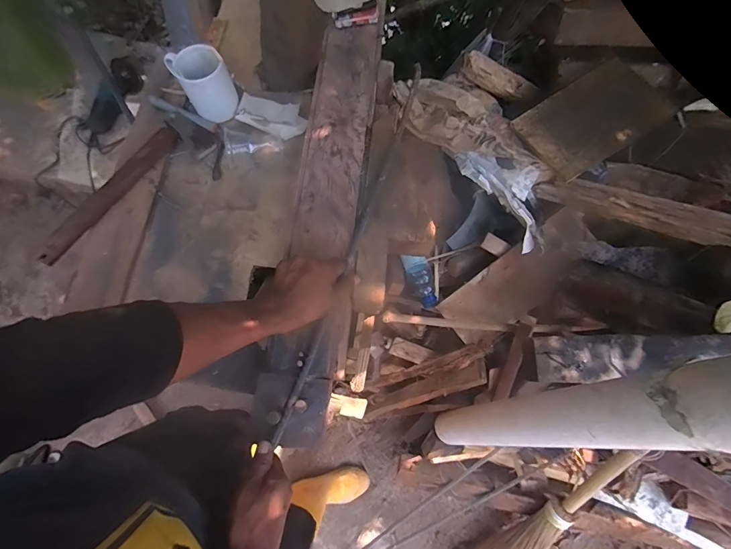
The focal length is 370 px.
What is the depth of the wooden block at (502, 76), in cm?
92.9
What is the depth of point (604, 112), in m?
0.854
